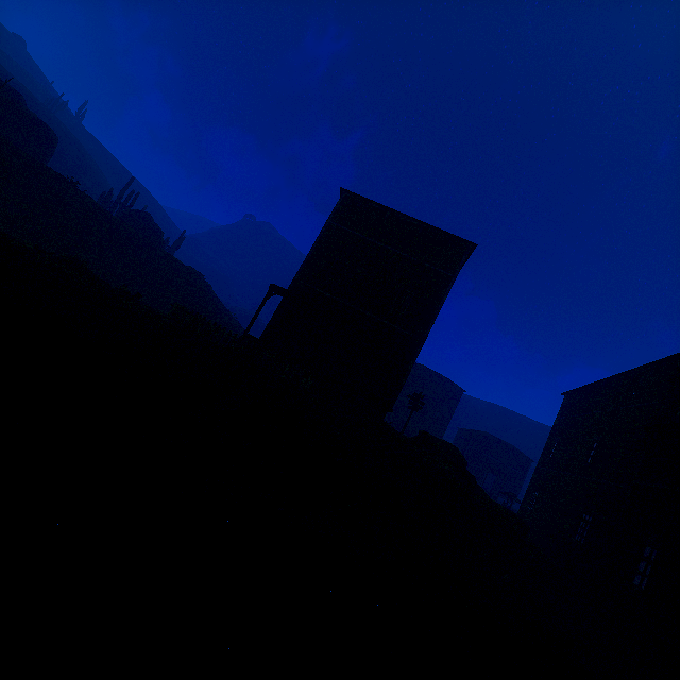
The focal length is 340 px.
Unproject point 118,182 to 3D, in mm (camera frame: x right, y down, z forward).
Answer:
(-51433, -36632, 78938)

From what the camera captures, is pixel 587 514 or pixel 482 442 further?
pixel 482 442

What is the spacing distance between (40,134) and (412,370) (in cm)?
4484

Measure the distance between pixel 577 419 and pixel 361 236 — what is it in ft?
60.8

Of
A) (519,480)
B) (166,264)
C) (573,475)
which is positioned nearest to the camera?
(573,475)

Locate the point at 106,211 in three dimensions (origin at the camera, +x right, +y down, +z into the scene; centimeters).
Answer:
(-1983, -1089, 2891)

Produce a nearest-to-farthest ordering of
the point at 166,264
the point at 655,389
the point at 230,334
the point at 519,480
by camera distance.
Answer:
the point at 230,334
the point at 655,389
the point at 166,264
the point at 519,480

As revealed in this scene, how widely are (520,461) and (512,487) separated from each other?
134 inches

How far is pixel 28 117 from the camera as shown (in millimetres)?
28812

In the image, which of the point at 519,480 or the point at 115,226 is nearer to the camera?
the point at 115,226

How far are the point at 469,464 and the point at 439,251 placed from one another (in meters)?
35.9

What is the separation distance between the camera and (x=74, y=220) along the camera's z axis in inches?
922

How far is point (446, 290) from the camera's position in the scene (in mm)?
18500

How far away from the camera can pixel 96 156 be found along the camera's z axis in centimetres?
7212

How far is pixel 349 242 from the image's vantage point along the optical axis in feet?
64.1

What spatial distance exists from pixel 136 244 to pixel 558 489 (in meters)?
37.1

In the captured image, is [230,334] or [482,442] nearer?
[230,334]

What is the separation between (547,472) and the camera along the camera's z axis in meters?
23.3

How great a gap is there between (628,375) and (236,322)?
3692 cm

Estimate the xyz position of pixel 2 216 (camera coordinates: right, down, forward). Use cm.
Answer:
(-1899, -697, 1914)

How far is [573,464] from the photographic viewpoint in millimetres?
20156

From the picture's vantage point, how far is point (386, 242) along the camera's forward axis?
1936cm

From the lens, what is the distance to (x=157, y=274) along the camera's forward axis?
30250 mm
